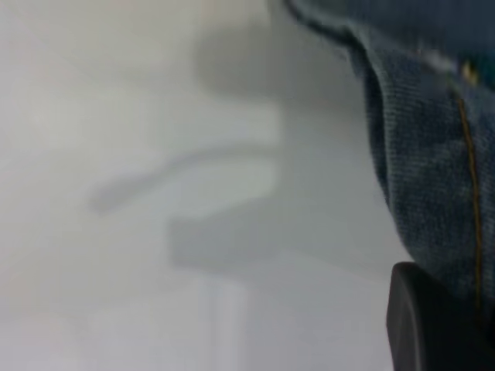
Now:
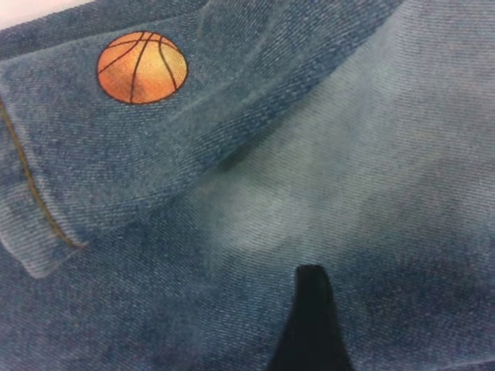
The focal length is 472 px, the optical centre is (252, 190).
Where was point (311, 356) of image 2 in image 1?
on the gripper
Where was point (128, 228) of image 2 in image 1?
out of view
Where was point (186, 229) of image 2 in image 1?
out of view
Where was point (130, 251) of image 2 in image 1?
out of view
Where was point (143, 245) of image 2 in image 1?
out of view
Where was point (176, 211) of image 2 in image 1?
out of view
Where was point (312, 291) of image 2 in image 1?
on the gripper
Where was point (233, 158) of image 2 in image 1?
out of view
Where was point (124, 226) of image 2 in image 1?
out of view
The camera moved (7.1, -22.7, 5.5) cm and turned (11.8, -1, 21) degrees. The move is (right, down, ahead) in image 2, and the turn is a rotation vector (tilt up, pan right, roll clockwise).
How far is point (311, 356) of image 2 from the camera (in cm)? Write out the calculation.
In image 1: it moves with the camera, so can't triangulate
Estimated depth ≈ 8.5 cm
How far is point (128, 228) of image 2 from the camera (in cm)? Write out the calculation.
In image 1: out of view, so can't triangulate
Estimated depth ≈ 16.2 cm
